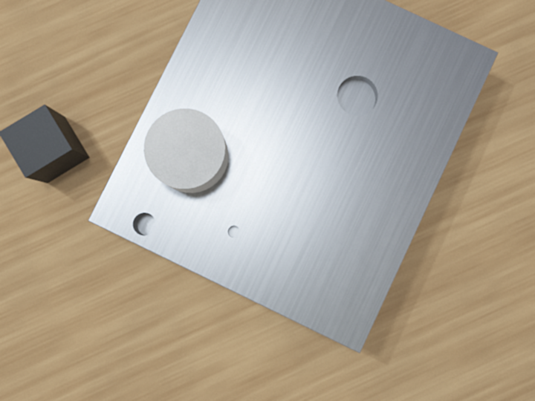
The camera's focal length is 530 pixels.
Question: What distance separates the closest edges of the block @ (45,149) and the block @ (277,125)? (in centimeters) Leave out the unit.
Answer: 2.8

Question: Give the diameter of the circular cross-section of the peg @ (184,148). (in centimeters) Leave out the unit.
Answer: 4.3

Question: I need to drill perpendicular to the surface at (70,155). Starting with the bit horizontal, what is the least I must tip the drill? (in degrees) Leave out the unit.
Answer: 0

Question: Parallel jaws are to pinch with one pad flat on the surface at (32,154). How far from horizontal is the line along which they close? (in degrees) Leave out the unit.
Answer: 90

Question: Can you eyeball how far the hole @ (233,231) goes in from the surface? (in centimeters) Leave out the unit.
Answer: 0.5

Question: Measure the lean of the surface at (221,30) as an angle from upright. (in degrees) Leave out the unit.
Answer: 90

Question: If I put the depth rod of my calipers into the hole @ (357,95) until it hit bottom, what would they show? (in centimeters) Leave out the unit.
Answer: 0.7

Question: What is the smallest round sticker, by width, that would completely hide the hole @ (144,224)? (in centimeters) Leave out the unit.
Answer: 1.3

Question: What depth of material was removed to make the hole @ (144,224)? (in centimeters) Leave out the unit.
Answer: 1.1

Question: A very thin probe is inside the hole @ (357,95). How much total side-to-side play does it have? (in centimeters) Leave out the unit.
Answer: 2.3

